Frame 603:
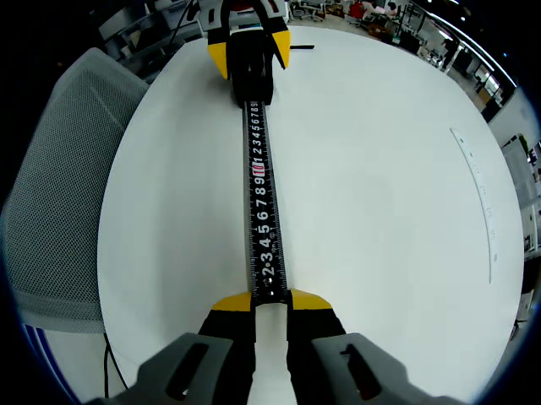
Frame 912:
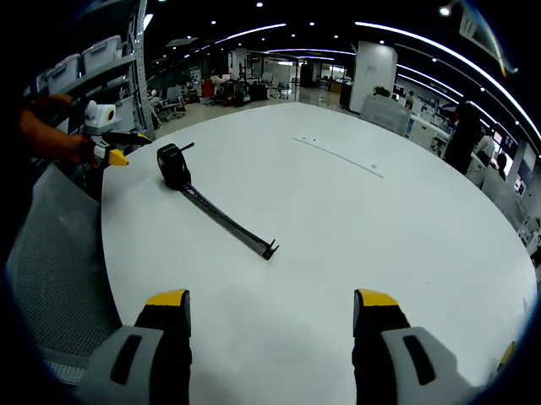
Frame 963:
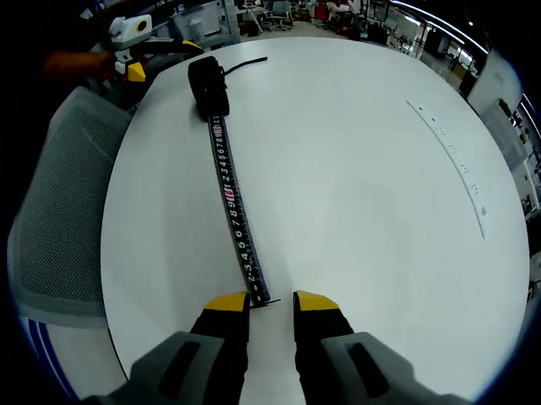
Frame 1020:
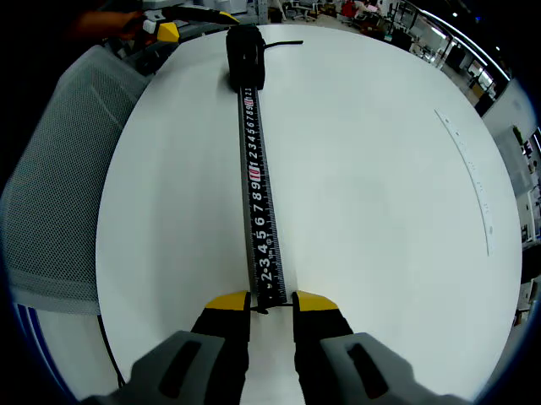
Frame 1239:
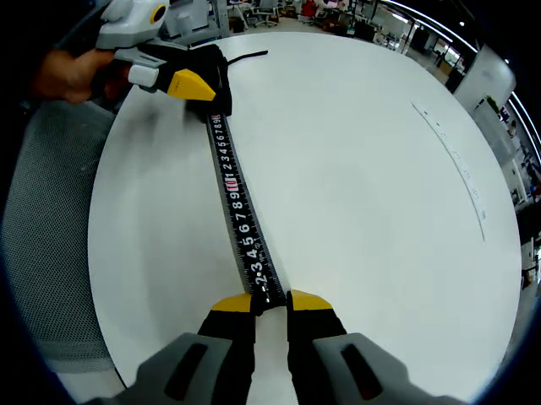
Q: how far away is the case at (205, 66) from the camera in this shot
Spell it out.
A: Twelve centimetres.
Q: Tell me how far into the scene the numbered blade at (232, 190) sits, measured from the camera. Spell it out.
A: Fourteen centimetres.
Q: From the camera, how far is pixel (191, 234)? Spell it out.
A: Fourteen centimetres.
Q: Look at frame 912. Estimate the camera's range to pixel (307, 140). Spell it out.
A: Fifty-three centimetres.
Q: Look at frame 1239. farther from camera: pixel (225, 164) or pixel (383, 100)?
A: Pixel (383, 100).
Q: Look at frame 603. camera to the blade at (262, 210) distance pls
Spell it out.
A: Thirteen centimetres.
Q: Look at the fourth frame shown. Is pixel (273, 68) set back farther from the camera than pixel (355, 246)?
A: Yes.
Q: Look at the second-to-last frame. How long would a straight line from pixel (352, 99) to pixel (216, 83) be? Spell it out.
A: Twenty centimetres.
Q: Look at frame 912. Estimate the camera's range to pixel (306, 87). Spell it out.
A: Five hundred centimetres.
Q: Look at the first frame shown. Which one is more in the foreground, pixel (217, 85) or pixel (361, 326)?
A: Pixel (361, 326).
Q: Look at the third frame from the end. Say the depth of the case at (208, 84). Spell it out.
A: Eighteen centimetres.
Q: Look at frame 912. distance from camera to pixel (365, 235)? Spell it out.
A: Twenty-six centimetres.
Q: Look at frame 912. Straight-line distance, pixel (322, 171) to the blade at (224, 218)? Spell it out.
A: Twenty-five centimetres.
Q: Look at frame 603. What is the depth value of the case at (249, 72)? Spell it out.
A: Fourteen centimetres.
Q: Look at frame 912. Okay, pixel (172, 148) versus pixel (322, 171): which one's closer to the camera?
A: Pixel (172, 148).
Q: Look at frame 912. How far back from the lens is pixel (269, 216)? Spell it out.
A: Twenty-nine centimetres.
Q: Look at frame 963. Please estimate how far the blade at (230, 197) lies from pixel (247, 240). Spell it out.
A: Five centimetres.
